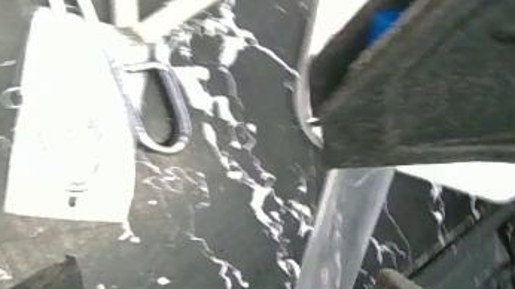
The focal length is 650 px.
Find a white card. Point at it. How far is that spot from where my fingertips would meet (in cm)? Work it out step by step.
Where the fingertips would meet: at (220, 272), depth ≈ 14.9 cm
White card: at (70, 137), depth ≈ 31.0 cm
Forward = object depth − fingertip depth = 31.0 − 14.9 = 16.1 cm
Right of the fingertips ≈ -7.5 cm
Down from the fingertips ≈ -4.5 cm
Distance = √(forward² + right² + down²) = √(16.1² + (-7.5)² + (-4.5)²) = 18.3 cm
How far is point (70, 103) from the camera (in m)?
0.308
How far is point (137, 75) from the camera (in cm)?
32.4
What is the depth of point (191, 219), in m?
0.351
